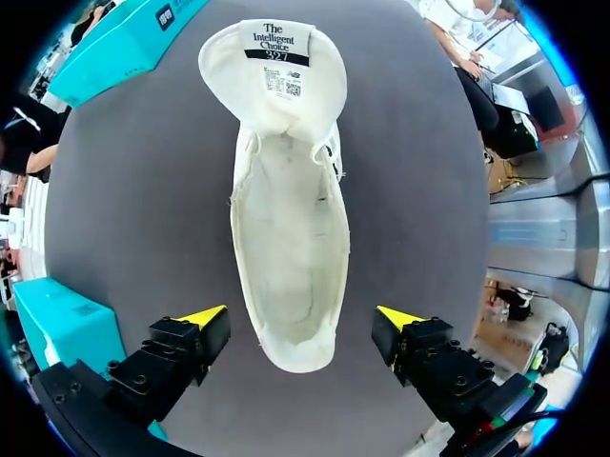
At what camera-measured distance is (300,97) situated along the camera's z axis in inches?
3.98

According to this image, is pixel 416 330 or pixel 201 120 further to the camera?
pixel 201 120

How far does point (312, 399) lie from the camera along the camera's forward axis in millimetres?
224

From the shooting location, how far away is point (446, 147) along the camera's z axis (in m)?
0.25

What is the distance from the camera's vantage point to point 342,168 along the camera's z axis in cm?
22.7

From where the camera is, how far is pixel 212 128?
20.9cm

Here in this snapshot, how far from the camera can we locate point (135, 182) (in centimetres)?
19.6

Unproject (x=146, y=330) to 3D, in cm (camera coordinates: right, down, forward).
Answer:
(-22.2, 13.9, 19.6)

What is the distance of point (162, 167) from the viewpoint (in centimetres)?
20.1

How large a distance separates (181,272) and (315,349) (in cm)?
17.9

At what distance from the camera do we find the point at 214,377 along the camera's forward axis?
8.18 inches

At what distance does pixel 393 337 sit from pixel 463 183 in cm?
32.0

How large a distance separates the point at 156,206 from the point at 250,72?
200 mm

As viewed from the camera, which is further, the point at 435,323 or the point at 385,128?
the point at 385,128

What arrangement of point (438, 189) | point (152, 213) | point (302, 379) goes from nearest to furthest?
point (152, 213) → point (302, 379) → point (438, 189)

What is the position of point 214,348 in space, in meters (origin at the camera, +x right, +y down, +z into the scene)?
(-0.044, 0.058, 0.082)

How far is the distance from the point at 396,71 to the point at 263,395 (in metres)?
0.56
